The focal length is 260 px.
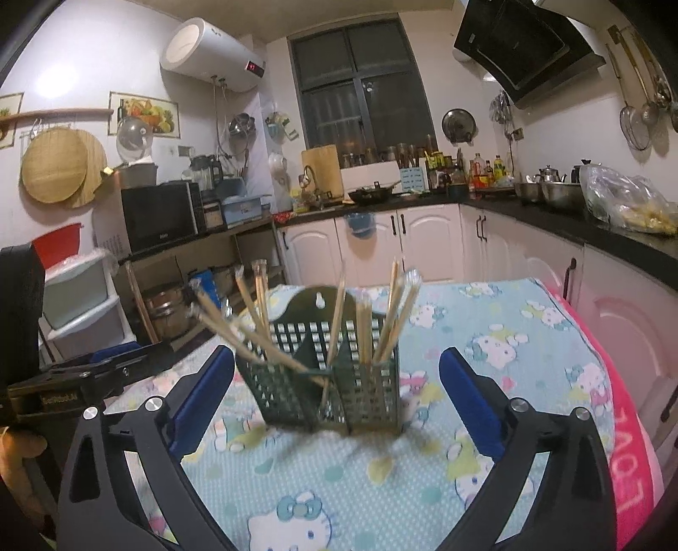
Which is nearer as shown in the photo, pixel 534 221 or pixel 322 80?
pixel 534 221

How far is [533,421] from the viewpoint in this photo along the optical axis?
0.05 meters

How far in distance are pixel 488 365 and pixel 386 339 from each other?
0.21 metres

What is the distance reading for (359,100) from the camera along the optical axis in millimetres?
1960

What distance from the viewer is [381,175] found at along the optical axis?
2036mm

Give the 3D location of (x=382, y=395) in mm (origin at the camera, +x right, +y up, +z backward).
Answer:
(46, -116, -241)

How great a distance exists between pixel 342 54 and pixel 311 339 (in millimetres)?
2709

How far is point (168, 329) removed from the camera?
2.840ft

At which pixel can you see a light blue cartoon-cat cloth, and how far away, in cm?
[487,322], 42.2 cm

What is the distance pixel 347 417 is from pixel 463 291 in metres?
0.44

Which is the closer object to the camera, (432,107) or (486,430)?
(486,430)

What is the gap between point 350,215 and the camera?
163.0cm

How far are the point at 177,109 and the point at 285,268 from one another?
4.652 ft

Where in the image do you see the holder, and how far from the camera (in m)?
[331,382], 0.249 m

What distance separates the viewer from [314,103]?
2093mm

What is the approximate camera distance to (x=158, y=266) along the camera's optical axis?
47.29 inches

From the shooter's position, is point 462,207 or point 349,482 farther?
point 462,207

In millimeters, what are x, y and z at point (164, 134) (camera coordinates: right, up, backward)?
(-1075, 901, -1172)

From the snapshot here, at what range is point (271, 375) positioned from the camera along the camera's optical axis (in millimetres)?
266
